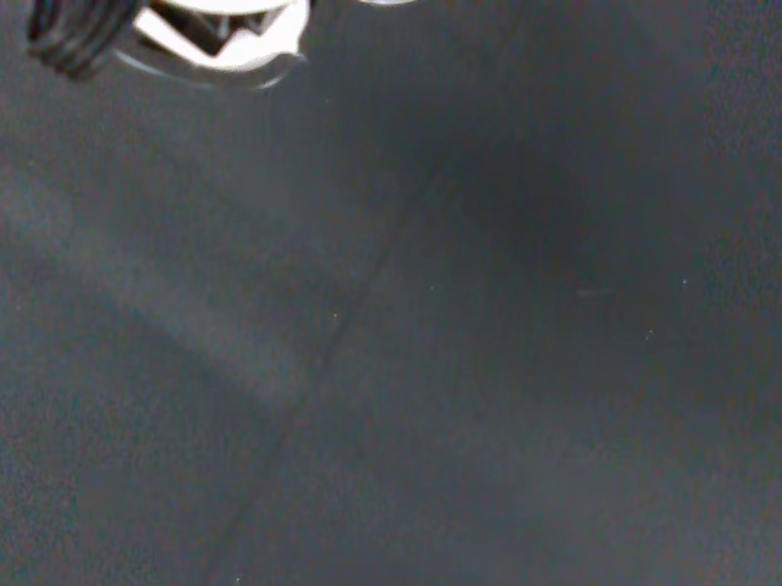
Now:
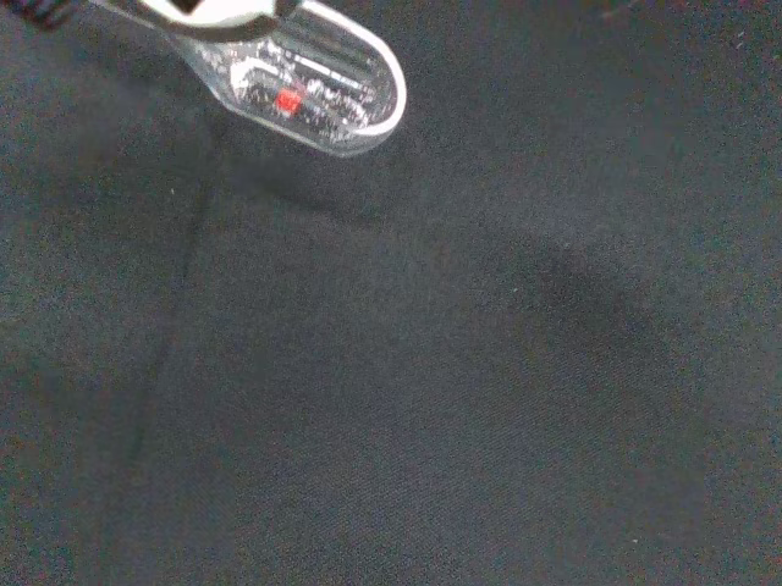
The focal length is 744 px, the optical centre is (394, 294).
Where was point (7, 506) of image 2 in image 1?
[212, 444]
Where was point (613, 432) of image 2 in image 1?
[512, 527]
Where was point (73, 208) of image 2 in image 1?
[286, 292]
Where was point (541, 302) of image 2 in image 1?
[500, 440]
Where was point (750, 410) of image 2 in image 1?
[584, 544]
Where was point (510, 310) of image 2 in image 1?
[483, 438]
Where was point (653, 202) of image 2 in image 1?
[576, 406]
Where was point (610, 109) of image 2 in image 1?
[573, 342]
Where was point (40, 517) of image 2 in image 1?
[226, 456]
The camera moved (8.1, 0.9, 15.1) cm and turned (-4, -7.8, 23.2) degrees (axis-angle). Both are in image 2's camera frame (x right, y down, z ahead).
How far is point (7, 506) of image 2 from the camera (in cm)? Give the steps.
Same point in image 1: (212, 444)
Lens distortion: small
With the camera's turn undone = (212, 444) rotated by (4, 7.8, -23.2) degrees = (376, 427)
Parallax in x = 376 − 7 = 369 px
Pixels from centre = 376 − 394 = -18 px
Depth = (focal length × move right − pixels from centre × move ahead) / parallax = (744 × 8.1 − (-18) × 15.1) / 369 = (6026.4 − (-271.8)) / 369 = 6298.2 / 369 = 17.1 cm
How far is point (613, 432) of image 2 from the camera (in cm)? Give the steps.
Same point in image 1: (512, 527)
Lens distortion: small
With the camera's turn undone = (512, 527) rotated by (4, 7.8, -23.2) degrees = (688, 394)
Parallax in x = 688 − 613 = 75 px
Pixels from centre = 688 − 394 = 294 px
Depth = (focal length × move right − pixels from centre × move ahead) / parallax = (744 × 8.1 − 294 × 15.1) / 75 = (6026.4 − 4439.4) / 75 = 1587 / 75 = 21.2 cm
